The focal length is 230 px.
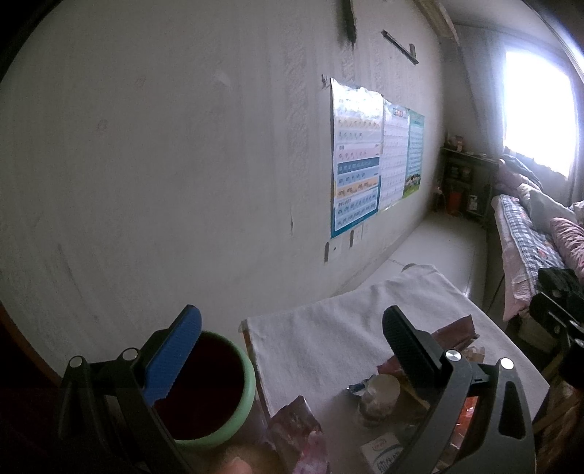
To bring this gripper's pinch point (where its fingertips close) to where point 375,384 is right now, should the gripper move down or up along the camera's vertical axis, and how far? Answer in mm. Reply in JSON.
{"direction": "down", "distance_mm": 146}

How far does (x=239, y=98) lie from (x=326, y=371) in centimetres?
57.8

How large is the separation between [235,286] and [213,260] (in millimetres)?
113

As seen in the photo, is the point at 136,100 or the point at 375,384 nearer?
the point at 375,384

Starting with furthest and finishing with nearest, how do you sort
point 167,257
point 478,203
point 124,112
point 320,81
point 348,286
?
point 478,203 > point 348,286 > point 320,81 > point 167,257 > point 124,112

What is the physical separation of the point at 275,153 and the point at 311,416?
55.8cm

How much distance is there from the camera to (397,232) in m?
1.397

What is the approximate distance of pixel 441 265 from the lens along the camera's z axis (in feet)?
4.153

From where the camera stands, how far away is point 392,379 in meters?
0.237

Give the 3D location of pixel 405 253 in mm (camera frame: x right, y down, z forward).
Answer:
(793, 52, 1419)

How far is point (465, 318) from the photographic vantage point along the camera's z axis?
8.95 inches

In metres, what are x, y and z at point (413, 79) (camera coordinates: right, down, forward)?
(0.775, -1.061, 0.967)

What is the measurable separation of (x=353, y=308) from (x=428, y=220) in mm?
1886

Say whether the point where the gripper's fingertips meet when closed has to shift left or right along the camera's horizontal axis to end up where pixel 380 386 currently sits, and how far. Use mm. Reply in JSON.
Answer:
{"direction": "right", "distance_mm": 116}

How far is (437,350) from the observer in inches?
2.58

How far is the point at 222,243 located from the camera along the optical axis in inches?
20.74

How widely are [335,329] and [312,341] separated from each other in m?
0.055

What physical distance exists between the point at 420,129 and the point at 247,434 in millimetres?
1758

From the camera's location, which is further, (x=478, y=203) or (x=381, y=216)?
(x=478, y=203)

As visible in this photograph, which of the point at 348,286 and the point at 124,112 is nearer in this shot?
the point at 124,112

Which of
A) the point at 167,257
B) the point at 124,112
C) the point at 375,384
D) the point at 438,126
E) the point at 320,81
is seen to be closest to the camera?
the point at 375,384

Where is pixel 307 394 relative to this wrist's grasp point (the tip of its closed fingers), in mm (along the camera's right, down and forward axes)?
(26, 204, 174)

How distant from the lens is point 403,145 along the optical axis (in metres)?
1.083

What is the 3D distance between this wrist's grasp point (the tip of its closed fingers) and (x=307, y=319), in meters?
0.342

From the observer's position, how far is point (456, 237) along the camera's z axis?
62.02 inches

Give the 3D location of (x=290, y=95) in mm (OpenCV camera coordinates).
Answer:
(-3, -398, 495)

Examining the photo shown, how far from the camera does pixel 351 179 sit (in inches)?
32.19
